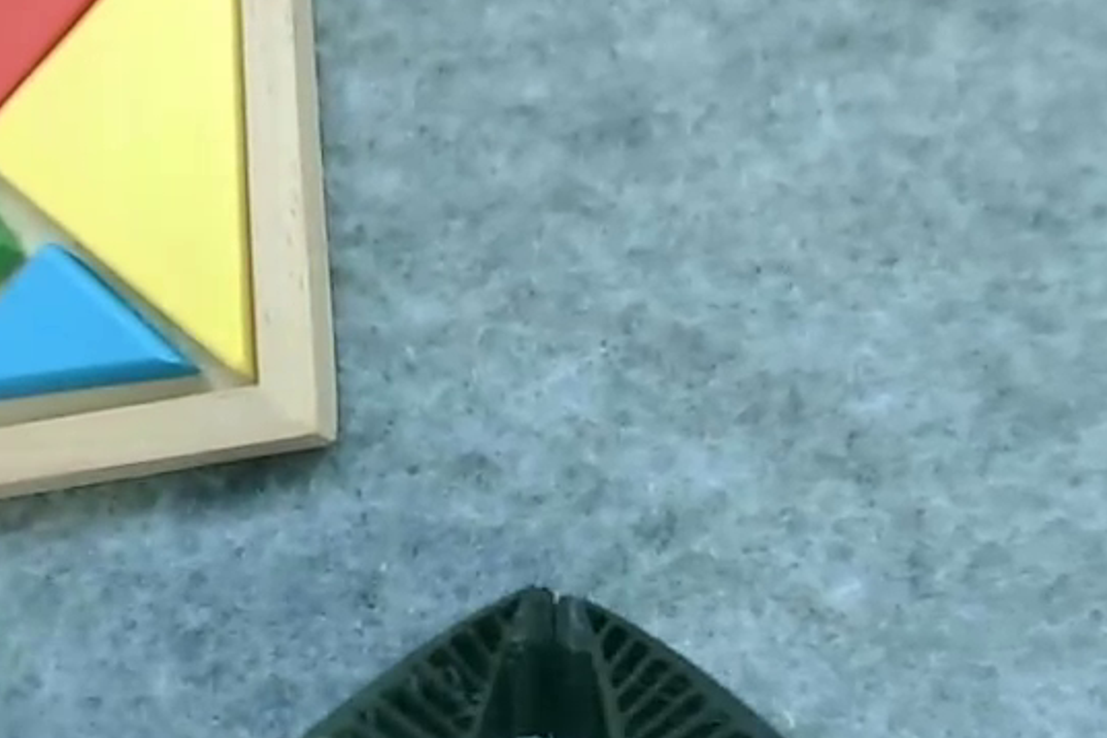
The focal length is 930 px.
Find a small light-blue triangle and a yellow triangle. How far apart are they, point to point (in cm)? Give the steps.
Small light-blue triangle: pixel (52, 334), depth ≈ 15.1 cm
Yellow triangle: pixel (122, 135), depth ≈ 15.7 cm
Difference in the image plane ≈ 3.5 cm
Depth difference = 15.7 − 15.1 = 0.6 cm
Total distance = √(difference in the image plane² + depth difference²) = √(3.5² + 0.6²) = 3.6 cm
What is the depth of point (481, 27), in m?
0.163
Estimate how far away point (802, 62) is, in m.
0.153
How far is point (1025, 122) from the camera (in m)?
0.146
